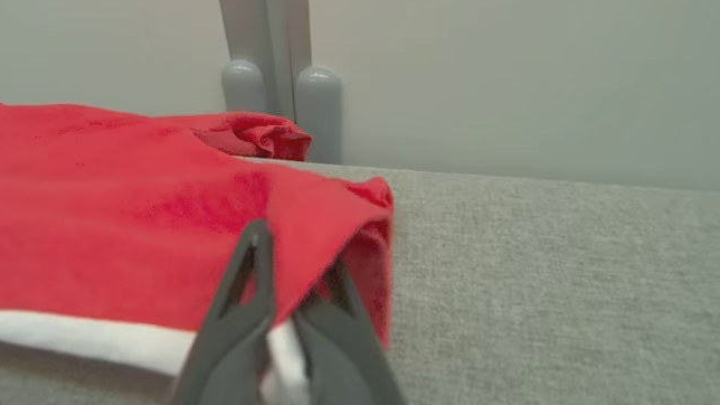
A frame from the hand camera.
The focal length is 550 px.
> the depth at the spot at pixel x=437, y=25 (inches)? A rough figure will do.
17
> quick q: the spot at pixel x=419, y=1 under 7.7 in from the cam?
no
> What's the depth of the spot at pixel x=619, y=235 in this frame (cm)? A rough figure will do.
19
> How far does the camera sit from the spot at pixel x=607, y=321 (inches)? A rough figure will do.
6
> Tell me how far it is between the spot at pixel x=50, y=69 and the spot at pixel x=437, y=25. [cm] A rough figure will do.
36
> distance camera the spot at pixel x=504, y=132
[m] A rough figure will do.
0.49
